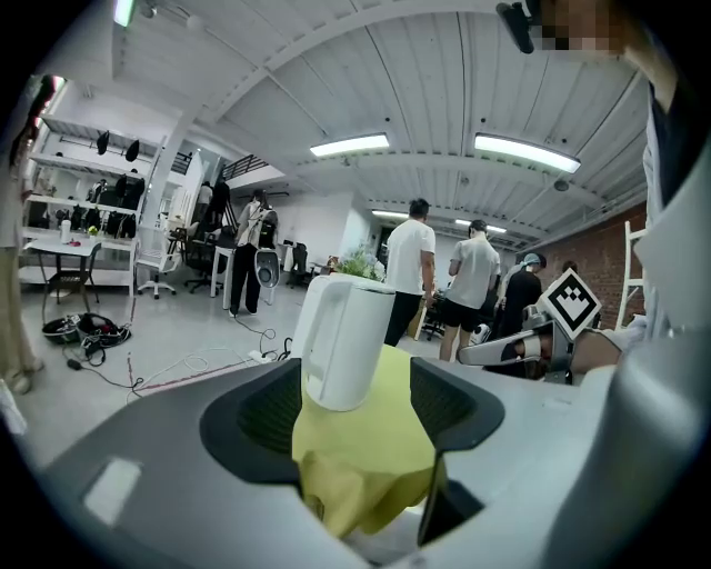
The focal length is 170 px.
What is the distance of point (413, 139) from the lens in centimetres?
184.6

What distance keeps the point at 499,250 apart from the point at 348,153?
501.0 centimetres

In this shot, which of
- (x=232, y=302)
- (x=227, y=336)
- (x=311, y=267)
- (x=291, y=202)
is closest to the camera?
(x=227, y=336)

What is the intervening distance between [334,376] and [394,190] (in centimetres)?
410.2

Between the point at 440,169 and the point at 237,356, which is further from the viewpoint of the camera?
the point at 440,169

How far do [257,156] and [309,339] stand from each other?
3.80 meters

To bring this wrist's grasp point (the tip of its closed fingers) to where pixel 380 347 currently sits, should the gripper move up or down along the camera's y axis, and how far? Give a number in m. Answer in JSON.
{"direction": "down", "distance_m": 0.071}

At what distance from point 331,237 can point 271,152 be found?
2.35 meters

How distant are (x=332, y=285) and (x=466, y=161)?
113.27 inches

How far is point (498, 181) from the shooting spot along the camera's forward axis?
202.6cm

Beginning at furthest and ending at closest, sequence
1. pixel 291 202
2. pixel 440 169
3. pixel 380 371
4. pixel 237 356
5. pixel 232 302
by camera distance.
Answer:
pixel 291 202
pixel 440 169
pixel 232 302
pixel 237 356
pixel 380 371

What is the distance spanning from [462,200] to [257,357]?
4.31 m

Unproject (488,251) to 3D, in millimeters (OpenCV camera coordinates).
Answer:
(1116, -260, 1206)

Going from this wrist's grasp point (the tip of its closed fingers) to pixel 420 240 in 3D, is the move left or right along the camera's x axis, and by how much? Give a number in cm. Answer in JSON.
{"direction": "right", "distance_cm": 49.3}

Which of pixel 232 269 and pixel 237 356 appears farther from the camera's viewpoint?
pixel 232 269

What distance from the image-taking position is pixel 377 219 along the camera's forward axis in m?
5.34

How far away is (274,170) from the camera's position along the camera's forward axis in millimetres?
3603

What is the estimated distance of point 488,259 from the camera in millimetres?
1203

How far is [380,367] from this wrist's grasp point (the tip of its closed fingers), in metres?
0.41

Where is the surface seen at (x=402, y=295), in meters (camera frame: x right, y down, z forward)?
(0.361, 0.103, 1.303)

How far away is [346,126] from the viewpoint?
1.85 meters

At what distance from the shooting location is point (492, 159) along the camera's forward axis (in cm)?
163.6

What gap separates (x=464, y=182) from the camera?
245.1cm

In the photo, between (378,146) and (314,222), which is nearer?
(378,146)

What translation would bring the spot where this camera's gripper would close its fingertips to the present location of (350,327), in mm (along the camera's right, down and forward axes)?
(-19, 19, 151)

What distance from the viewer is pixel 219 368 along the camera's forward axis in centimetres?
91.8

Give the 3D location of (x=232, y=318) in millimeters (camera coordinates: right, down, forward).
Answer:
(-1454, 424, 1674)
